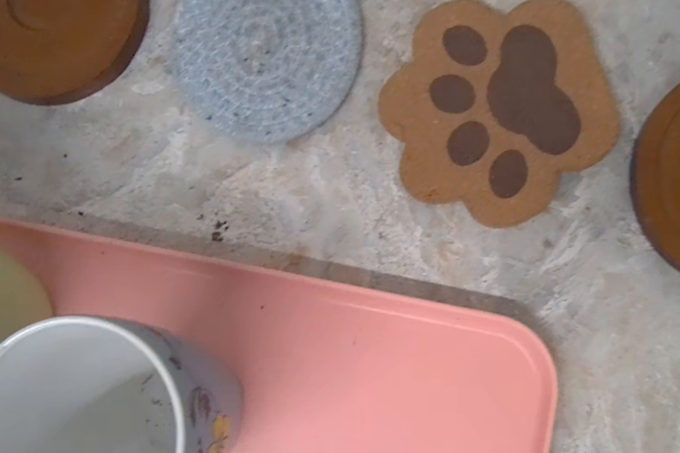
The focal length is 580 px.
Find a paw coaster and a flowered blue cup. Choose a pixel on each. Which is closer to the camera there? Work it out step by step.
Paw coaster: pixel (502, 98), depth ≈ 31.0 cm
Flowered blue cup: pixel (69, 441), depth ≈ 25.0 cm
Depths: 25.0 < 31.0
Closer: flowered blue cup
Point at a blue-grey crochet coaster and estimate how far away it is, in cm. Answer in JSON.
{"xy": [270, 39], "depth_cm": 31.6}
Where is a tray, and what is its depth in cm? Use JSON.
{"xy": [390, 378], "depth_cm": 30.5}
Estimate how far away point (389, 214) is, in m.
0.315
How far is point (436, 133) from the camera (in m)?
0.310
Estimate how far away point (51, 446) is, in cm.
24.0
